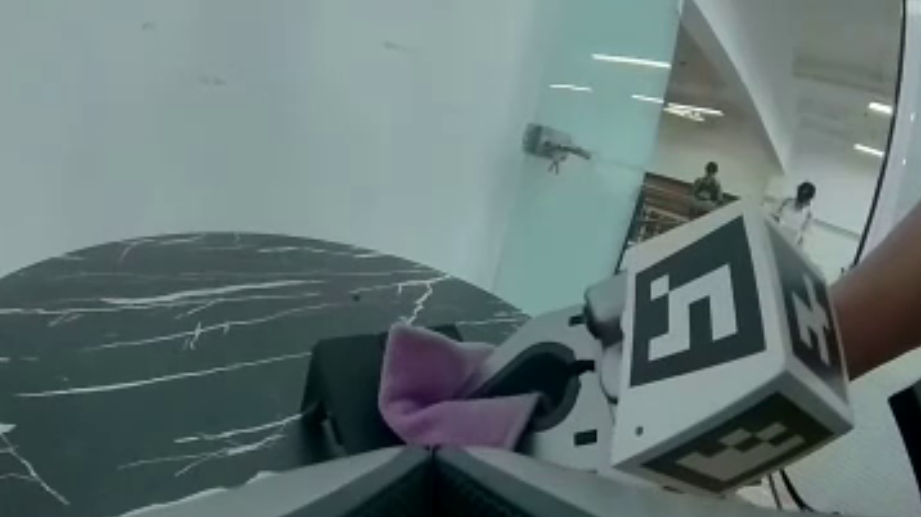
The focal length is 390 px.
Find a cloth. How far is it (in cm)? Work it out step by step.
Pixel: (438, 381)
Opposite edges: (380, 378), (534, 412)
Size in the image = √((534 − 380)² + (412 − 378)²) = 158 px
Actual size ≈ 8.9 cm
Depth = focal length × actual size / size in the image = 390 × 8.9 / 158 = 22.0 cm
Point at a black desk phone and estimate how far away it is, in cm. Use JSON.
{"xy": [351, 389], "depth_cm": 23.3}
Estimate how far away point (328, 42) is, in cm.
69.6
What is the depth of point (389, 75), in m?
0.793
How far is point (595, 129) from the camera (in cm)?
119.9
